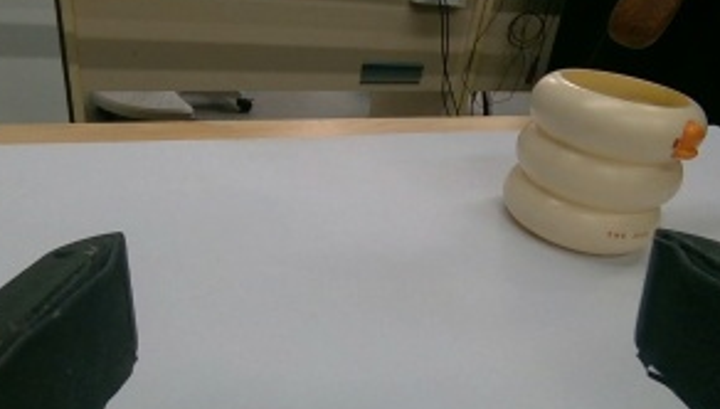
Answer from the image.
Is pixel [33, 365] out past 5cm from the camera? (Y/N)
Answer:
Y
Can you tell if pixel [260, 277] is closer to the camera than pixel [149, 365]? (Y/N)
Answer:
N
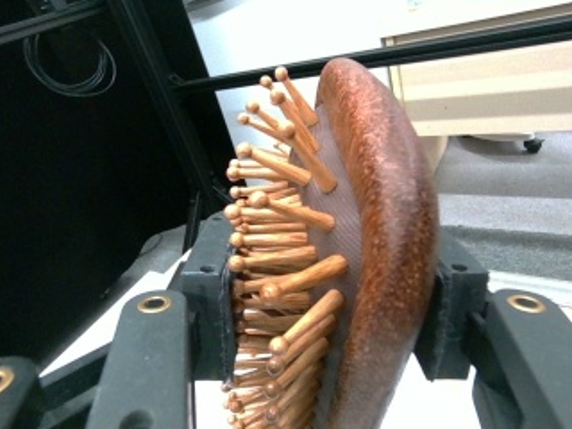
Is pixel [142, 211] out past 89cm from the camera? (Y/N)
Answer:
Y
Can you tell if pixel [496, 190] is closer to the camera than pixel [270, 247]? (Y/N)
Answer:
N
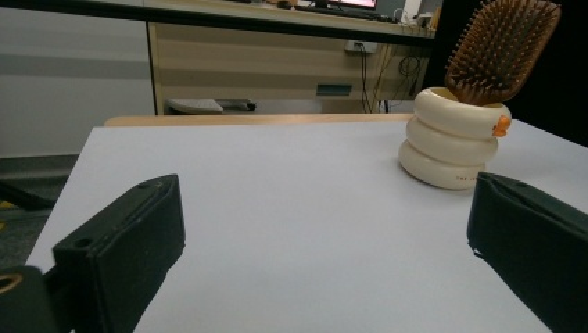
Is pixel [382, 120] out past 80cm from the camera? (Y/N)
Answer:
N
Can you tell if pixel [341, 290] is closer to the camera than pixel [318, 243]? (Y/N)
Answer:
Y
